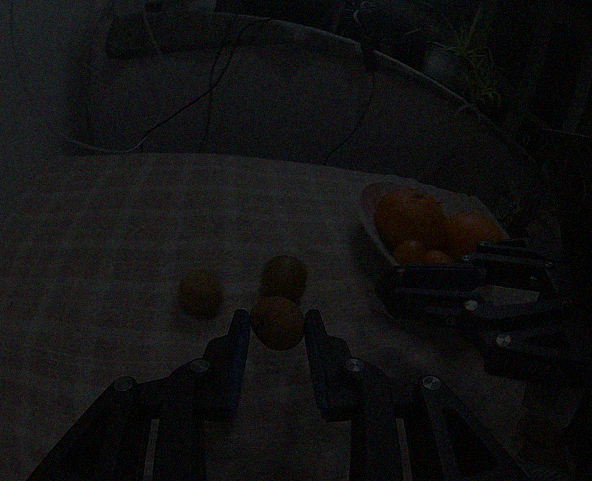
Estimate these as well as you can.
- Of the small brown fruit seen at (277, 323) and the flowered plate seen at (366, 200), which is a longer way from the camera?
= flowered plate
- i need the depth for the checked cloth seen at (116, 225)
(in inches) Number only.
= 7
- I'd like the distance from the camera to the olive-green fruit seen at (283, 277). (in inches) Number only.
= 6
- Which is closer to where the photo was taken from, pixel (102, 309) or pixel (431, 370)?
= pixel (102, 309)
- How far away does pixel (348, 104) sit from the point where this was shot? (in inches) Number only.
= 17
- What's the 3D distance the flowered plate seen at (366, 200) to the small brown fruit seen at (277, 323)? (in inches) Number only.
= 7
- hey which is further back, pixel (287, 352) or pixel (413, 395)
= pixel (287, 352)
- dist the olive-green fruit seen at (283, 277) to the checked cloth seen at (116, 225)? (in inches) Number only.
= 6
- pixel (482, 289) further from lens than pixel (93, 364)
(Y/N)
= Y.
